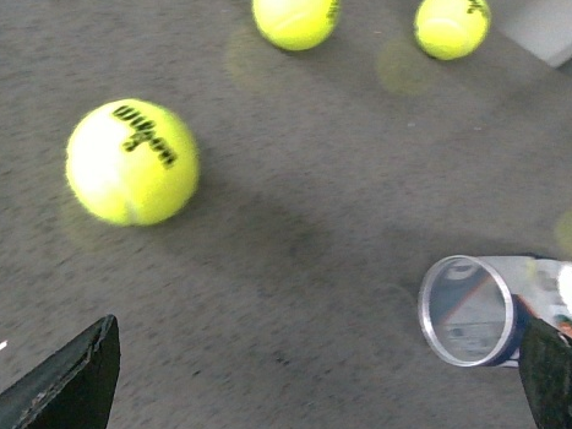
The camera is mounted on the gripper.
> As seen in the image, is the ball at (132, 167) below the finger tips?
No
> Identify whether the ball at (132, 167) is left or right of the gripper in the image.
Left
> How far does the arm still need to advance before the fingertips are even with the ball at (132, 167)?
14.8 centimetres
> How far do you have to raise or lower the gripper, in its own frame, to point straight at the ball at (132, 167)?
2.2 centimetres down
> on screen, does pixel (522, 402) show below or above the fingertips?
Below
